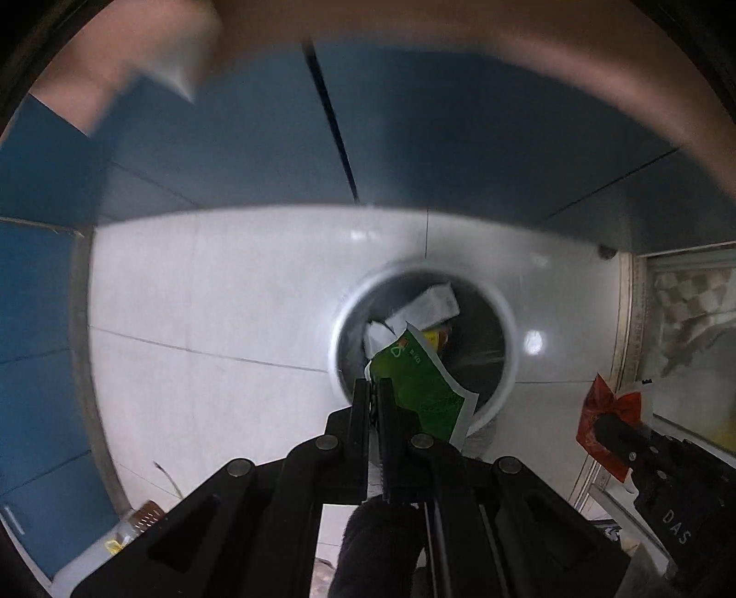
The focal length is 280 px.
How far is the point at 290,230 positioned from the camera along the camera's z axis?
0.599 meters

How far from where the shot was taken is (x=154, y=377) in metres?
0.637

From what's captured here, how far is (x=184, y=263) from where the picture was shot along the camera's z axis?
61.7cm

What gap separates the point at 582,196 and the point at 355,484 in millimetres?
420

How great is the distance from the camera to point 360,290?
333 mm

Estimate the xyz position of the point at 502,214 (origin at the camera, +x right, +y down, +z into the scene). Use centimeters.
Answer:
(23.8, -17.5, 44.6)

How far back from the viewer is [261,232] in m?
0.603

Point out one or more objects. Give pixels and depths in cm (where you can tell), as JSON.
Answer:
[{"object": "red sachet", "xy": [607, 405]}, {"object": "floor", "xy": [207, 299], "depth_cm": 61.7}, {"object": "yellow wrapper", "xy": [435, 338]}, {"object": "round white trash bin", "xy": [506, 318], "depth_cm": 32.0}, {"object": "white box", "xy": [433, 306], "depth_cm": 37.2}]

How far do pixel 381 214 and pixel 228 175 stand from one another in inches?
13.22

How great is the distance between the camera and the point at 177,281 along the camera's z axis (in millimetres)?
620

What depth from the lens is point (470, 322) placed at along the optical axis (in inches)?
16.16

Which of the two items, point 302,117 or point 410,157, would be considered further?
point 410,157

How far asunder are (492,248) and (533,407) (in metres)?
0.404

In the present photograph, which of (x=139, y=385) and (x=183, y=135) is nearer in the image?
(x=183, y=135)

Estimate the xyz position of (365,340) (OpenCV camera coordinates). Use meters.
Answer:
(-0.008, 0.049, 0.491)

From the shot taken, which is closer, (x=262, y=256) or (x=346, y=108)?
(x=346, y=108)

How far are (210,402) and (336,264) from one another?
0.485 m

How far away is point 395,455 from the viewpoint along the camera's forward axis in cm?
7.6
